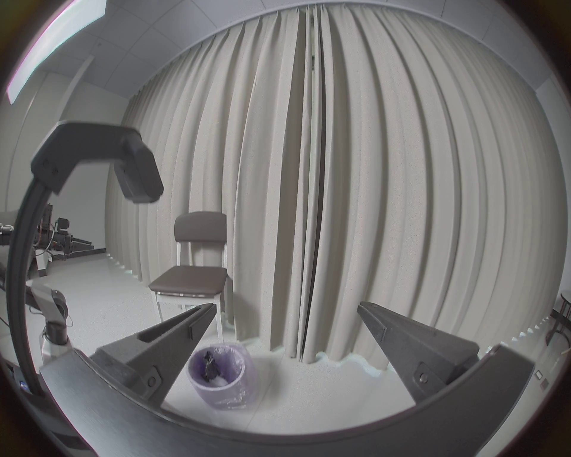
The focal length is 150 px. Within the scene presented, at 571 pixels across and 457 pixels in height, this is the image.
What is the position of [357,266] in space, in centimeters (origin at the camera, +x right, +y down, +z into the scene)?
(32.7, 16.6, 64.0)

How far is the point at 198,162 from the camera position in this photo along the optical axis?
0.963m

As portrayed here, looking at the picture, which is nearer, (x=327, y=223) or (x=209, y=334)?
(x=327, y=223)

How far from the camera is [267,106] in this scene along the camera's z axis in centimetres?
74.1

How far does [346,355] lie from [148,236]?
1.753 meters

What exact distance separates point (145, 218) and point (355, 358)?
1.981 metres

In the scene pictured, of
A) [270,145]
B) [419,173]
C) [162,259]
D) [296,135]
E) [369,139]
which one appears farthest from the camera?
[162,259]

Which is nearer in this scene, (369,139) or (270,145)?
(369,139)

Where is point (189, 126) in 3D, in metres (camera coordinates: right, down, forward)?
(-0.722, -0.781, 0.915)

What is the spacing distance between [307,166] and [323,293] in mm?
565

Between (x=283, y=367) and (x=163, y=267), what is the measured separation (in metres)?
1.167

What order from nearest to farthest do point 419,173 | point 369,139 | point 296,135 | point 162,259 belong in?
1. point 419,173
2. point 369,139
3. point 296,135
4. point 162,259

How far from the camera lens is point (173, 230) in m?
0.958

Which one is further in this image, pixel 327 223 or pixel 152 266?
pixel 152 266

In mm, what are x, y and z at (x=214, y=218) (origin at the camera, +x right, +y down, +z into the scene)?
(-468, -68, 966)

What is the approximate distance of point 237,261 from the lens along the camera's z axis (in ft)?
2.561

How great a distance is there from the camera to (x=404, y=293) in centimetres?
55.0

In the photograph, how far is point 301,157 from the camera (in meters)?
0.641

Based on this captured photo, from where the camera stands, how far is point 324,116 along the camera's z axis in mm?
618

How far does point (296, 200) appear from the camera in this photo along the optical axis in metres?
0.719

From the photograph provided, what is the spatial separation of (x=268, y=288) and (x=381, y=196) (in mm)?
698

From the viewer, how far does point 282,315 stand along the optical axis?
0.786m

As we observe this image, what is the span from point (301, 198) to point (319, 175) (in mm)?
138
